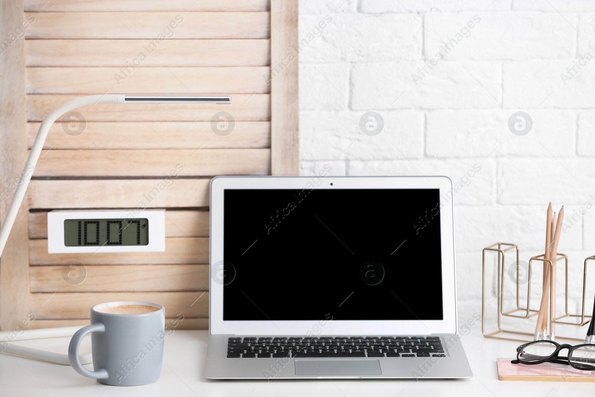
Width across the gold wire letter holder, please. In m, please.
0.161

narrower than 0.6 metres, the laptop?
yes

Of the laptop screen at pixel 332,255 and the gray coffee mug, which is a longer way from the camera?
laptop screen

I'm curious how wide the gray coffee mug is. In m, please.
0.110

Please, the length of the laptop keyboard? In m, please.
0.268

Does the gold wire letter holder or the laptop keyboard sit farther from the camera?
gold wire letter holder

